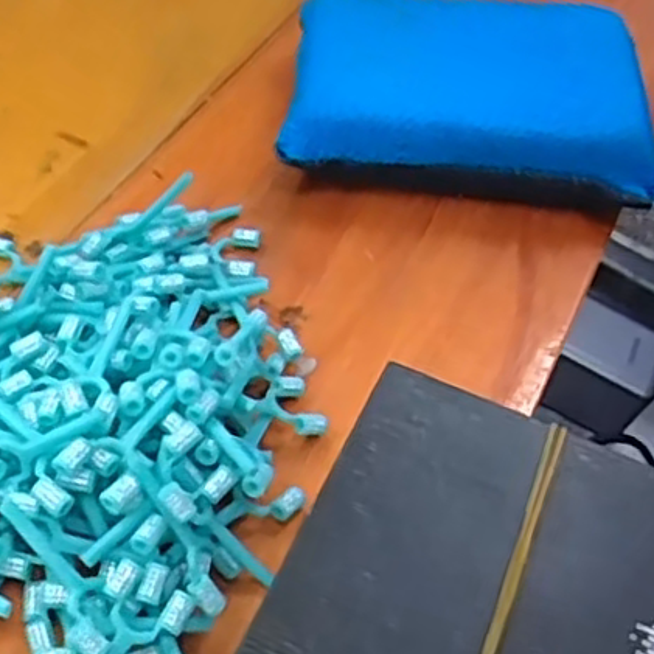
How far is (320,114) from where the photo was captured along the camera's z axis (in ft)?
0.864

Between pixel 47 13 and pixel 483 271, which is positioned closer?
pixel 483 271

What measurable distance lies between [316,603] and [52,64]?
0.694 ft

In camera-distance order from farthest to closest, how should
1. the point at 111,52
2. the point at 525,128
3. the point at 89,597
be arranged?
the point at 111,52, the point at 525,128, the point at 89,597

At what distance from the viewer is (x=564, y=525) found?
21.1 centimetres

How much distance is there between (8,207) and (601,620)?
0.195m

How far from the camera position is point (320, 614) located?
19.4 cm

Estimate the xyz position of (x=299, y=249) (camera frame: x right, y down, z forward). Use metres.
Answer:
(-0.008, -0.023, 0.267)

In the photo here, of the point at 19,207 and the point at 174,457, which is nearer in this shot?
the point at 174,457

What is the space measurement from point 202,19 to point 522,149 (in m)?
0.140

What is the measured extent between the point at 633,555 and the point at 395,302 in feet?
0.297

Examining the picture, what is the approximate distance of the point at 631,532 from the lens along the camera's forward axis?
0.695 ft

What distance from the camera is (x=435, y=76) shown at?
0.271m

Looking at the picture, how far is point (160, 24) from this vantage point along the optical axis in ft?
1.097

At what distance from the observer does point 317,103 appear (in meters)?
0.267

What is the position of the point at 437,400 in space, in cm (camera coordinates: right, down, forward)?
(2.8, 1.8, 23.0)

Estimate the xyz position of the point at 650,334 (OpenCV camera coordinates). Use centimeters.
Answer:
(18.6, 0.4, 52.4)

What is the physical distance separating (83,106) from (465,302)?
0.469 ft

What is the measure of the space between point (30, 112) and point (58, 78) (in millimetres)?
19

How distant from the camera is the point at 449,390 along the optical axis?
0.764ft

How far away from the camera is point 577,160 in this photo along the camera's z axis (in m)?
0.266

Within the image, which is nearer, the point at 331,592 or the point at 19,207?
the point at 331,592

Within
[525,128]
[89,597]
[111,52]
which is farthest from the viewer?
[111,52]
